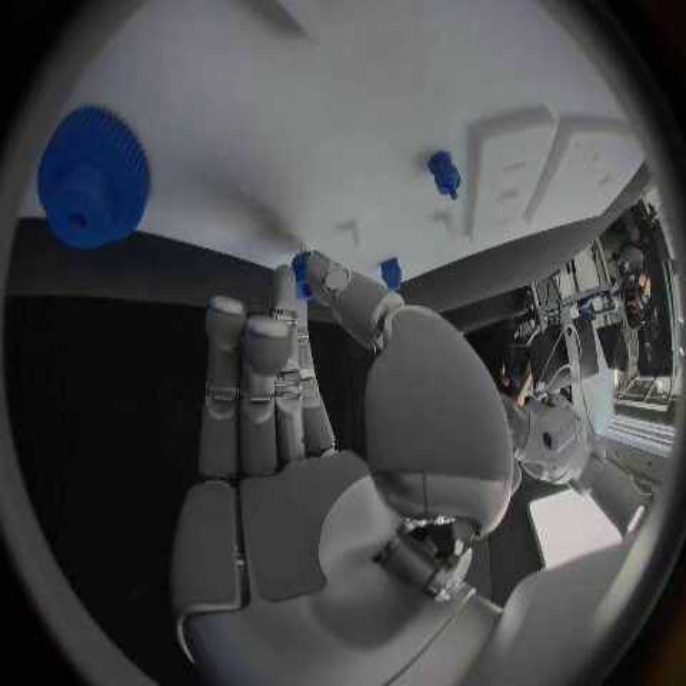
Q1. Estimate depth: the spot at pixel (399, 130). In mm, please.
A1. 65 millimeters

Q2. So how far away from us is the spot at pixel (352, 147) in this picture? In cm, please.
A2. 7.3 centimeters

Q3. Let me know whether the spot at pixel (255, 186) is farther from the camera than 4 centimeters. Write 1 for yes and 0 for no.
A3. 1

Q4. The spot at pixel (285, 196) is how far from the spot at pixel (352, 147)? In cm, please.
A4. 4.1 centimeters

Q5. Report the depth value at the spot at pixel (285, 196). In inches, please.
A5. 3.6 inches

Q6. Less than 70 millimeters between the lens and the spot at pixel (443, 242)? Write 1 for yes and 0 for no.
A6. 0

